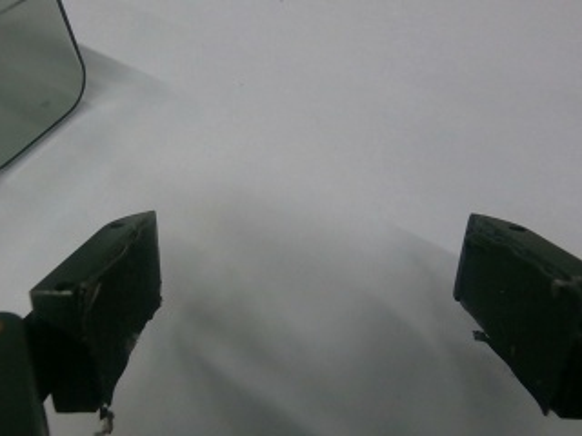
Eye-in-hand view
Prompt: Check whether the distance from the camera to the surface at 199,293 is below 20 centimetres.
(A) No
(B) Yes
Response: (B) Yes

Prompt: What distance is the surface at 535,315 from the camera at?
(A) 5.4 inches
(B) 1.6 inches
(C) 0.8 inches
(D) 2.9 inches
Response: (D) 2.9 inches

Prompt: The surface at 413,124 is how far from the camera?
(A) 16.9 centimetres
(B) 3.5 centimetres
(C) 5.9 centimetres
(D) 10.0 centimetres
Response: (A) 16.9 centimetres

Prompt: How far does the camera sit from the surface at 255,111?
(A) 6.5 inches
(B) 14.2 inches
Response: (A) 6.5 inches

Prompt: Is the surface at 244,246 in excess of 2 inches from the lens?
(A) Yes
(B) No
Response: (A) Yes

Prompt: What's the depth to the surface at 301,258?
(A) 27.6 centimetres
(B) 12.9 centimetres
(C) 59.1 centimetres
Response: (B) 12.9 centimetres

